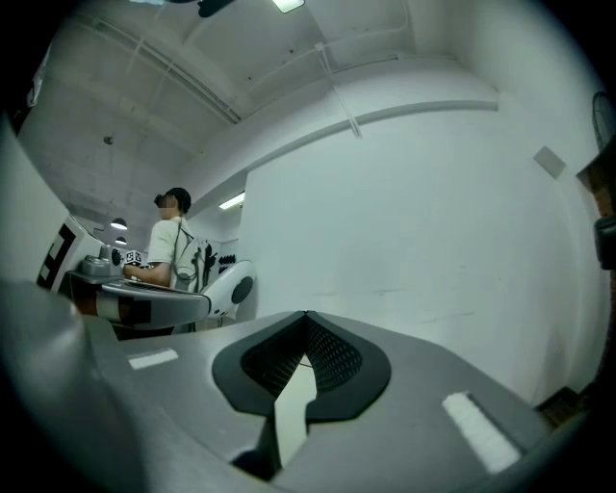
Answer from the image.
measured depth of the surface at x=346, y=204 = 748 mm
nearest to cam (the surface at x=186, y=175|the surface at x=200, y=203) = The surface at x=200, y=203
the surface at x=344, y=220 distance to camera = 737 mm
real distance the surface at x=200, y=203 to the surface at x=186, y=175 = 1681 mm
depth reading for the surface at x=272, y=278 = 860 mm
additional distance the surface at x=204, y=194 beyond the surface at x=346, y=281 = 931 mm
